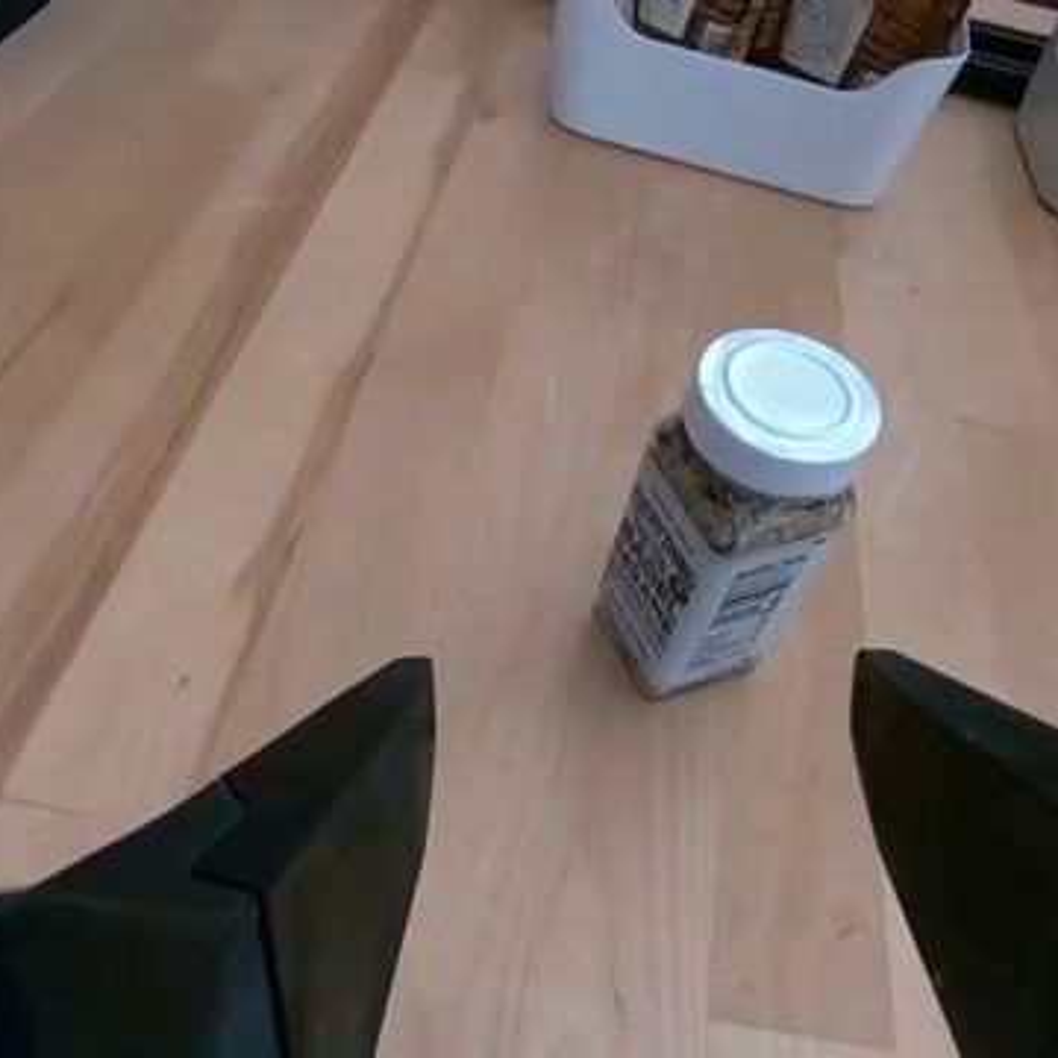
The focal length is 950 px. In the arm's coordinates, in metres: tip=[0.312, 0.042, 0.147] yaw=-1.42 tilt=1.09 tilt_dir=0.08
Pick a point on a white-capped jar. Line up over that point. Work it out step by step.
White-capped jar: at (742, 501)
Where the gripper would land: (508, 1042)
Offset right in the image ≈ 0.044 m
Offset up in the image ≈ 0.096 m
Image right, in the arm's axes = (cos(yaw), sin(yaw)) = (cos(-1.42), sin(-1.42)) = (0.150, -0.989)
Image up, in the arm's axes = (-sin(yaw), cos(yaw)) = (0.989, 0.150)
Move = offset right × image right + offset up × image up = 0.044 × (0.150, -0.989) + 0.096 × (0.989, 0.150) = (0.102, -0.029) m
Target = tip + move = (0.312, 0.042) + (0.102, -0.029) = (0.414, 0.013) m
Length of the move = √(0.102² + (-0.029)²) = 0.106 m
Lined up to begin with (within 0.02 m)? 0.106 ≥ 0.02, so no
